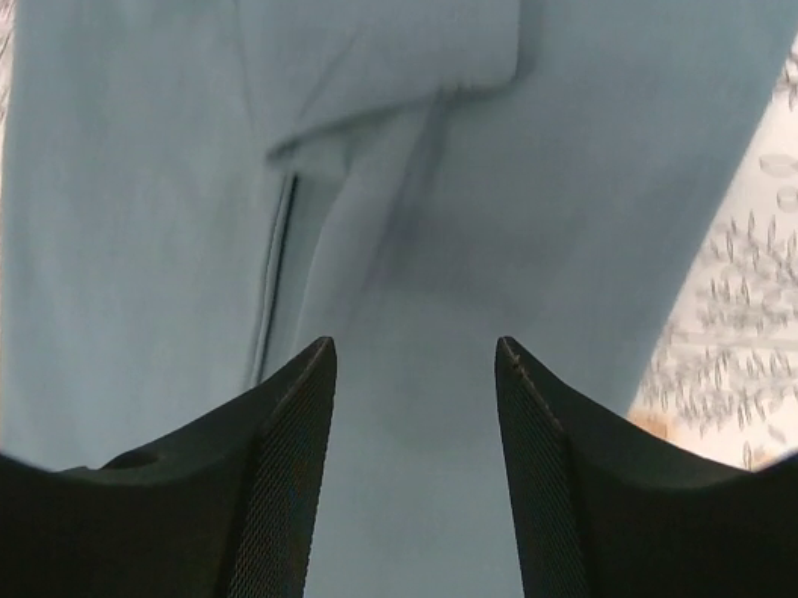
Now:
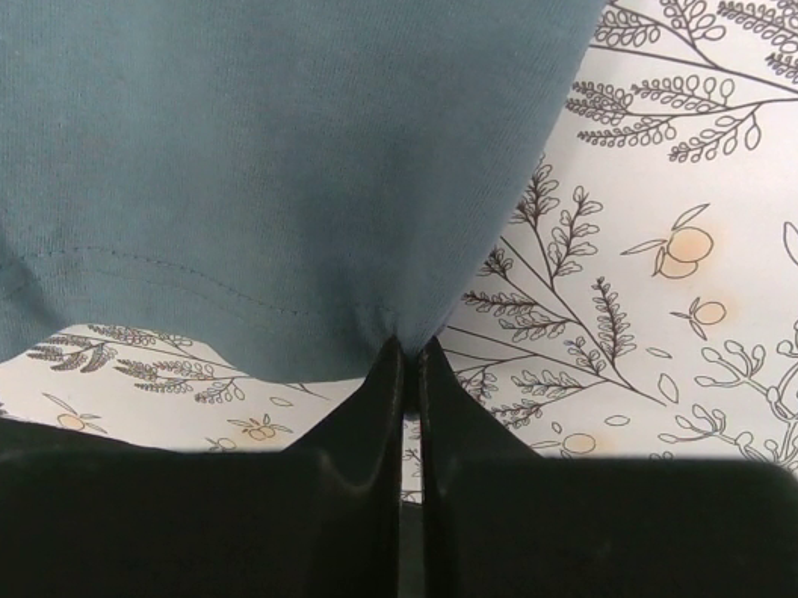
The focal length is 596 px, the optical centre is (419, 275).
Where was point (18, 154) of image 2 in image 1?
out of view
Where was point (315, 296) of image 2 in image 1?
out of view
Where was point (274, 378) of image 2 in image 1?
out of view
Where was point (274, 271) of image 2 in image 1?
out of view
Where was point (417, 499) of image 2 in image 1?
on the gripper
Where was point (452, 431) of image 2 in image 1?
on the gripper
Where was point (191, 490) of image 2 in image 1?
on the gripper
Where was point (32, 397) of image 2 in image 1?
out of view
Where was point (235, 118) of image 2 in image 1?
out of view
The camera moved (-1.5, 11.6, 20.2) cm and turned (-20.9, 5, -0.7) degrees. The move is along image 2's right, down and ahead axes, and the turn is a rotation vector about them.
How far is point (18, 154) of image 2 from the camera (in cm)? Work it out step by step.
Same point in image 1: out of view, so can't triangulate
Depth by eye ≈ 12.7 cm
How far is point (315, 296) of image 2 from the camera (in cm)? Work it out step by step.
Same point in image 1: out of view, so can't triangulate
Depth by eye ≈ 14.3 cm
